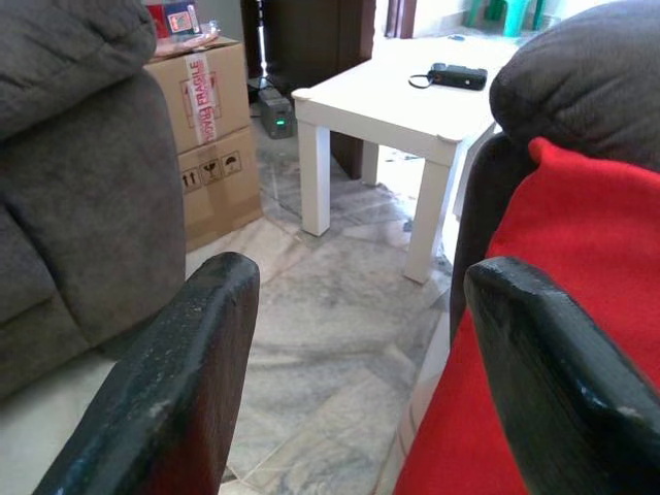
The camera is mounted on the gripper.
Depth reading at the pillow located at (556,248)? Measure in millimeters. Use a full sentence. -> The z-distance from the camera to the pillow located at (556,248) is 306mm.
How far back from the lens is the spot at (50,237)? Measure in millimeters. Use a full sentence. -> From the lens, the spot at (50,237) is about 538mm away.
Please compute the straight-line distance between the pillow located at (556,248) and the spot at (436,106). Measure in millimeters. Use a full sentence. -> distance from the pillow located at (556,248) to the spot at (436,106) is roughly 553mm
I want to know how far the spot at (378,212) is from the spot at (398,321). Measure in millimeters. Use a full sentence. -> The 3D distance between the spot at (378,212) and the spot at (398,321) comes to 353mm.
